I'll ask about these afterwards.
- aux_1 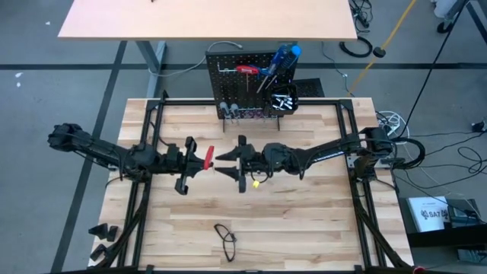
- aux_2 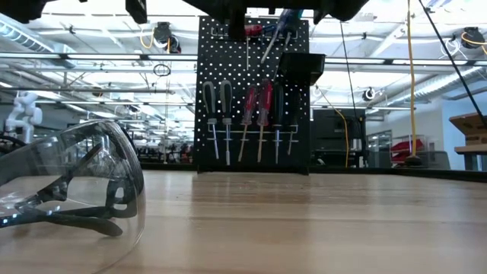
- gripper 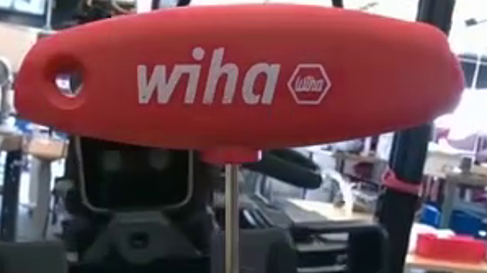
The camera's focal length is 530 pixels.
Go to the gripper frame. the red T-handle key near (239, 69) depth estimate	9.3 centimeters
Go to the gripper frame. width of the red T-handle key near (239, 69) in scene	2.5 centimeters
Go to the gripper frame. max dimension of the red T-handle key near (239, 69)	8.2 centimeters
